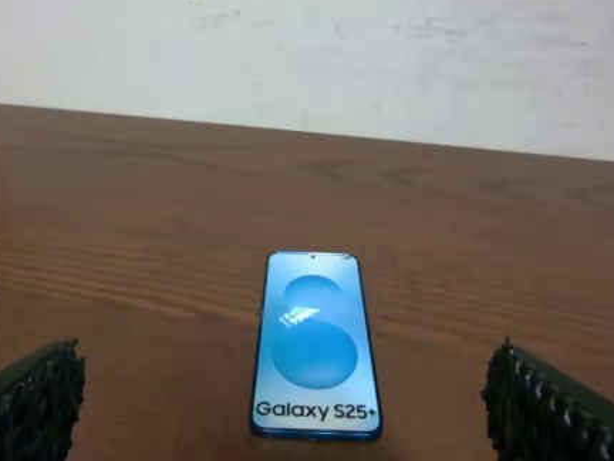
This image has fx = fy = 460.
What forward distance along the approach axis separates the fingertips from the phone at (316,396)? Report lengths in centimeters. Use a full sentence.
Measured along the approach axis, the fingertips are short of the phone at (316,396) by 12.3 cm.

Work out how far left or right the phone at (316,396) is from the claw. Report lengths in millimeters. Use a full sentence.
To be in line with the phone at (316,396), the fingertips should slide 17 mm right.

